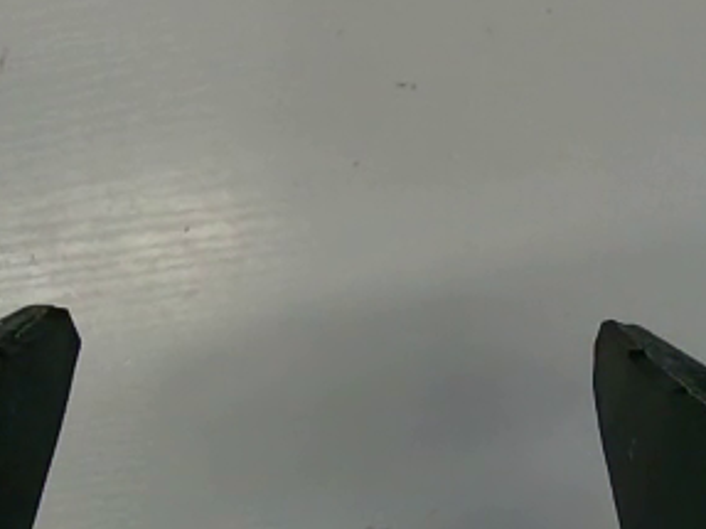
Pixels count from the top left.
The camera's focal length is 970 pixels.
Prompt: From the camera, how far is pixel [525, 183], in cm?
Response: The range from the camera to pixel [525, 183] is 35.3 cm.

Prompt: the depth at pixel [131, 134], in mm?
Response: The range from the camera to pixel [131, 134] is 340 mm.

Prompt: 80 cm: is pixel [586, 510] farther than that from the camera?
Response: no

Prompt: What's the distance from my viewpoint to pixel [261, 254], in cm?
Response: Pixel [261, 254] has a depth from the camera of 34.3 cm.

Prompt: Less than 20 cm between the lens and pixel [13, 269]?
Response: no

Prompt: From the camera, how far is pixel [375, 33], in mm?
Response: From the viewpoint of this photo, pixel [375, 33] is 350 mm away.

